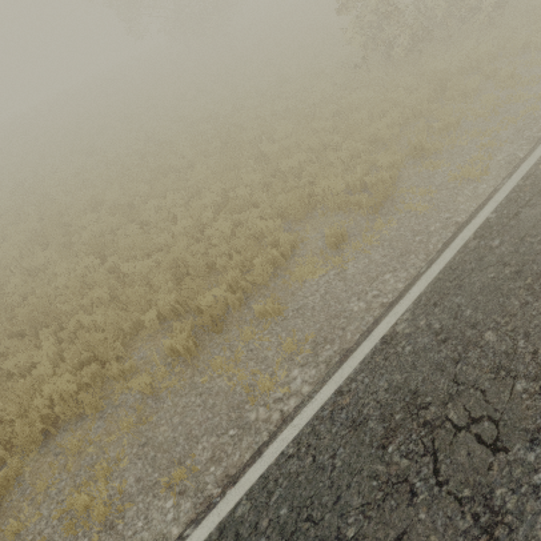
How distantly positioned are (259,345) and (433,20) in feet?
50.2

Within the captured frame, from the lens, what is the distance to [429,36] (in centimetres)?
1494

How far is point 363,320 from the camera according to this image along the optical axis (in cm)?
625

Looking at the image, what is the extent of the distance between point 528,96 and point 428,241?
19.1 feet

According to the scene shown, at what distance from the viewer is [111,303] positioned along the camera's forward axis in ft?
30.2

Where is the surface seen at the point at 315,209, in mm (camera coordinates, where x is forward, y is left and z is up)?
(9281, -957, 1326)

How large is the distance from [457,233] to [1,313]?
9634mm

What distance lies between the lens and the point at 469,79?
1232 cm

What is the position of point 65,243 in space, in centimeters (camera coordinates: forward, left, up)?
(1222, 597, 81)

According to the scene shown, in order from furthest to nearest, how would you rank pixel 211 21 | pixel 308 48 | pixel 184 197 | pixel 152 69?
pixel 152 69 > pixel 211 21 > pixel 308 48 > pixel 184 197

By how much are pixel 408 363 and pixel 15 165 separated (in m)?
23.8

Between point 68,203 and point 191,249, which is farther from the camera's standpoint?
point 68,203

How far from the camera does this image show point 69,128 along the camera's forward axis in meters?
25.0

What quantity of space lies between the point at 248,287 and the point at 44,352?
153 inches

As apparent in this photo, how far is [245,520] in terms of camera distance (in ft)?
14.4

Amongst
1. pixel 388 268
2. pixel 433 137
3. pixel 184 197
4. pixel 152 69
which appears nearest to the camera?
pixel 388 268

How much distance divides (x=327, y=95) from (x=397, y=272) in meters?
9.78

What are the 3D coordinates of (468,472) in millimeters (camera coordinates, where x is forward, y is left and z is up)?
(4062, -1841, -1880)

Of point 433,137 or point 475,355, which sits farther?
point 433,137

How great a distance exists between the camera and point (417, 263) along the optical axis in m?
6.84

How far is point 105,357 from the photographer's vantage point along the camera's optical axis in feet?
24.3

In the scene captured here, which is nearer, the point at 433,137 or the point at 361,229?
the point at 361,229

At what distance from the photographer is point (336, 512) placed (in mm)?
4160
